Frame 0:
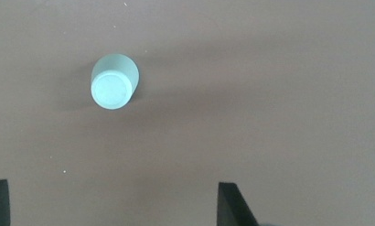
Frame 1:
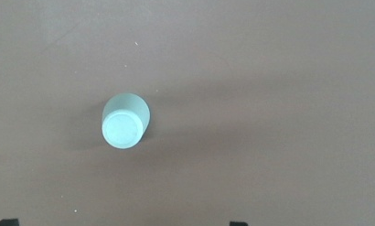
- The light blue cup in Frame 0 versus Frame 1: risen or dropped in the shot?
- risen
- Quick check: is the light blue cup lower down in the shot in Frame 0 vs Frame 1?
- no
